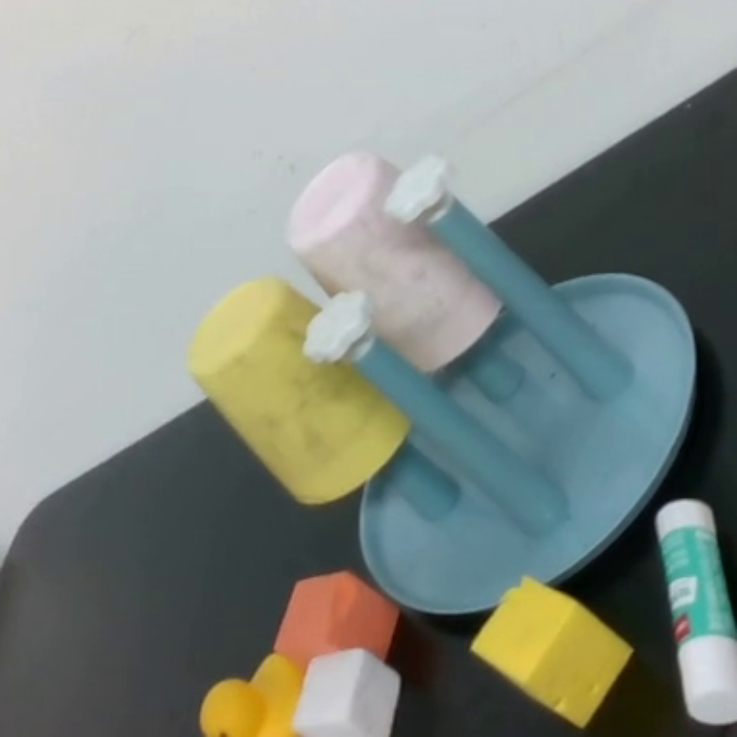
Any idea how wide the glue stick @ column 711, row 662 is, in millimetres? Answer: 16
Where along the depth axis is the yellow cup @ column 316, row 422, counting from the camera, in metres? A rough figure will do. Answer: 0.41
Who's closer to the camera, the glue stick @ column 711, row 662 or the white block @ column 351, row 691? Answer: glue stick
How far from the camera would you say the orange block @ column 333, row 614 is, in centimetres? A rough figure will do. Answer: 43
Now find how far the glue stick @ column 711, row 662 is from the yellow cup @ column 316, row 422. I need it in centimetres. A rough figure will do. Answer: 15
